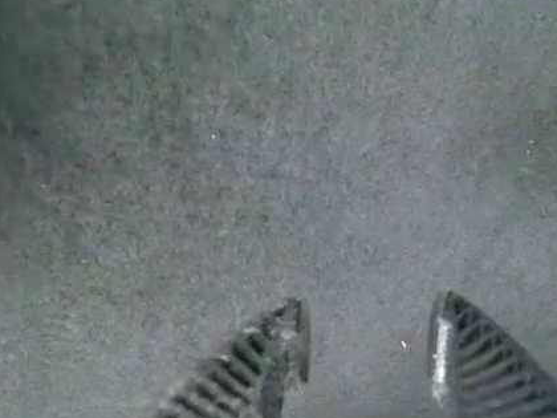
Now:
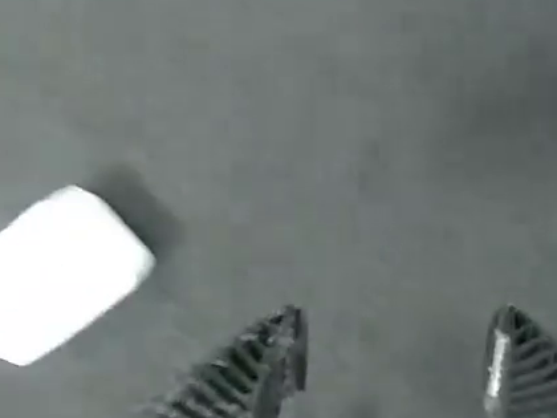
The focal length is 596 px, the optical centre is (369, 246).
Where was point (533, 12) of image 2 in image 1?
out of view
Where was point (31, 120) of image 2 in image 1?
out of view
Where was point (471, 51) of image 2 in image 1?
out of view
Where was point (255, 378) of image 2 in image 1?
on the gripper
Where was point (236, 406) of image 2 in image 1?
on the gripper
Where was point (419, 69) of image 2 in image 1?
out of view
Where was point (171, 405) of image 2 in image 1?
on the gripper
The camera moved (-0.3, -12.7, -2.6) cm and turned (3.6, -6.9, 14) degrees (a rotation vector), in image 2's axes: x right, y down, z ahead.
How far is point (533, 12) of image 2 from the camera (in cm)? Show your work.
In image 1: out of view, so can't triangulate
Depth by eye: about 15.7 cm
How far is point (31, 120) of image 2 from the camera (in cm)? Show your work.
In image 1: out of view, so can't triangulate
Depth by eye: about 17.2 cm
